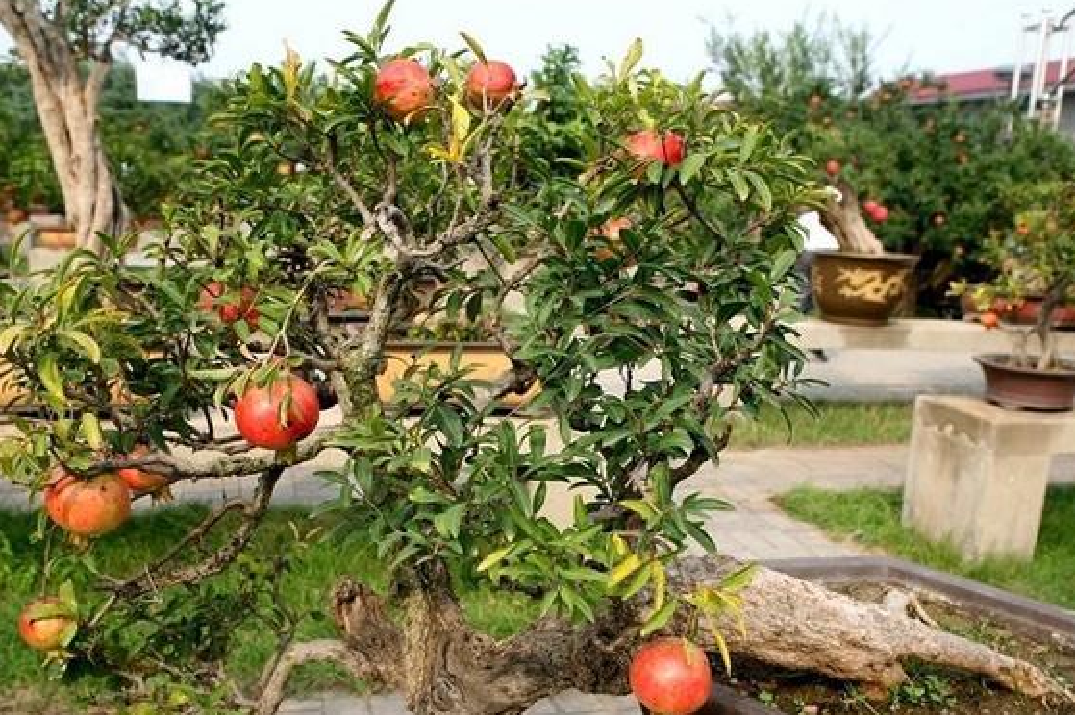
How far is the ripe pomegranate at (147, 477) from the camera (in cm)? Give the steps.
Opposite edges: (129, 453), (158, 493)
Actual size ~ 7.4 cm
Size in pixels = sqrt((158 - 129)**2 + (493 - 453)**2) = 49 px
Focal length ~ 1020 px
Depth = focal length * actual size / size in pixels = 1020 * 7.4 / 49 = 154.0 cm
